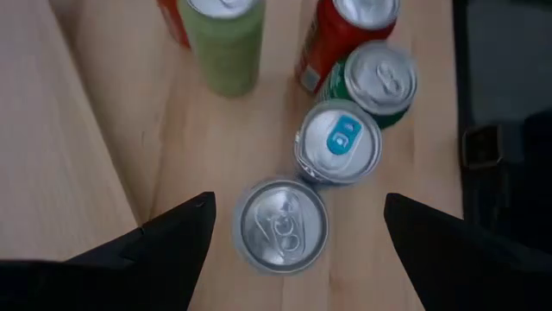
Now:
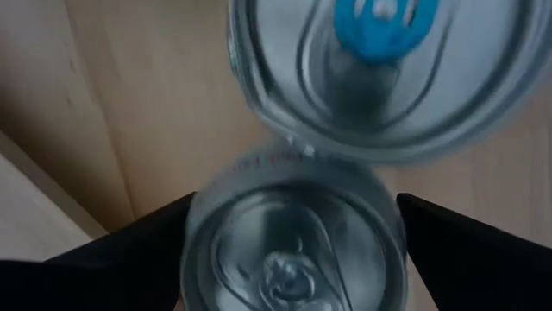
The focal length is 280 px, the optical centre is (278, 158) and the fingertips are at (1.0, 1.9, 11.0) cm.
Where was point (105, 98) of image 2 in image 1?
[169, 140]
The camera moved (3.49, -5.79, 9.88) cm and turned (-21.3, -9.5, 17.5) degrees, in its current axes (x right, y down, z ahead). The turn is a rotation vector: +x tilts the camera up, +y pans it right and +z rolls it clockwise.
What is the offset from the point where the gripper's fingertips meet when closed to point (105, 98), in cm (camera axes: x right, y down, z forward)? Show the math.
In image 1: (169, 140)
Lens distortion: small
Without the rotation = (169, 140) rotated by (21.3, 9.5, -17.5) degrees = (197, 62)
Parallax in x = 197 - 105 = 92 px
Pixels from centre = 197 - 278 = -81 px
Depth = (focal length * move right - pixels from centre * move ahead) / parallax = (280 * 3.49 - (-81) * 9.88) / 92 = (977.2 - (-800.28)) / 92 = 1777.48 / 92 = 19.3 cm
Right of the camera = (x - centre x) * depth / focal length = (105 - 278) * 19.3 / 280 = -11.9 cm
Down from the camera = (y - centre y) * depth / focal length = (98 - 158) * 19.3 / 280 = -4.1 cm
From the fingertips = (right, down, depth) - fingertips = (-11.9, -4.1, 19.3) - (1.0, 1.9, 11.0) = (-12.9, -6.0, 8.3) cm
Between the fingers? no
